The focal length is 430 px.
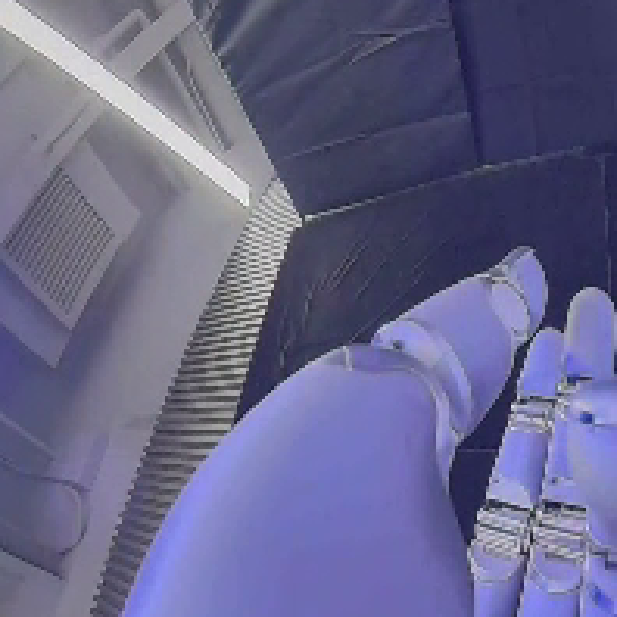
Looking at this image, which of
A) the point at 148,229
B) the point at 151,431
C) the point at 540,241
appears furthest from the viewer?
the point at 148,229

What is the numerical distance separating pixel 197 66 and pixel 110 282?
1.46 metres

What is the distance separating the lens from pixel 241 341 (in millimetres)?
1497

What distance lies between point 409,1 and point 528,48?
35.2 centimetres

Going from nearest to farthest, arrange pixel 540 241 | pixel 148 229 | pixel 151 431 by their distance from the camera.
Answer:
pixel 540 241
pixel 151 431
pixel 148 229

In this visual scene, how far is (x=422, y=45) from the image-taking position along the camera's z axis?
119.9cm

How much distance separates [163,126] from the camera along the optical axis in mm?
1780

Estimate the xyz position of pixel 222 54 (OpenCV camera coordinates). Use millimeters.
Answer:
(-318, -702, 1439)

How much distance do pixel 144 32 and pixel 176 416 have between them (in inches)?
74.92

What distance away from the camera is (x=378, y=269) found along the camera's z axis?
4.107 feet

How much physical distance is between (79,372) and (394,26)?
166.1cm

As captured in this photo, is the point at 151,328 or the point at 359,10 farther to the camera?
the point at 151,328

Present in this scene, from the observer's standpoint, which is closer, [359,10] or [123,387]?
[359,10]

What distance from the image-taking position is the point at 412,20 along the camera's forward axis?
46.17 inches

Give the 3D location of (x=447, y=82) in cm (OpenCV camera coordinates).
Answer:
(38.7, -57.0, 122.3)

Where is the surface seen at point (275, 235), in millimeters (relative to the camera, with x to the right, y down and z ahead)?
(-139, -246, 1819)

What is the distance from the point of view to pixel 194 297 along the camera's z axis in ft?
6.60

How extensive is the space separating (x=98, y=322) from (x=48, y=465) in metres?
0.56

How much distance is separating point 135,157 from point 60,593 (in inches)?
70.23

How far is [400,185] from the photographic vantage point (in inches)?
57.90

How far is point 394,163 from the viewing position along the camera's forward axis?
4.724ft

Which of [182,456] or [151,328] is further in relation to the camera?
[151,328]

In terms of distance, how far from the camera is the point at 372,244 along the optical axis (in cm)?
135.3
